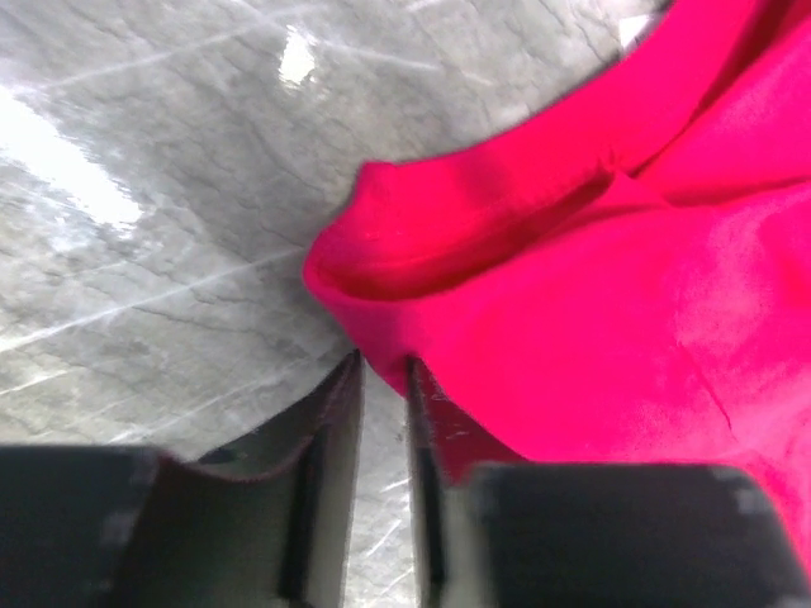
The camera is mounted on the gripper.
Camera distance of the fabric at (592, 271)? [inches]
Around 6.1 in.

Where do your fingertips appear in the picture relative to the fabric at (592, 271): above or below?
Below.

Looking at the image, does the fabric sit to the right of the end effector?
Yes.

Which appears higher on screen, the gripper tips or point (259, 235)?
Point (259, 235).

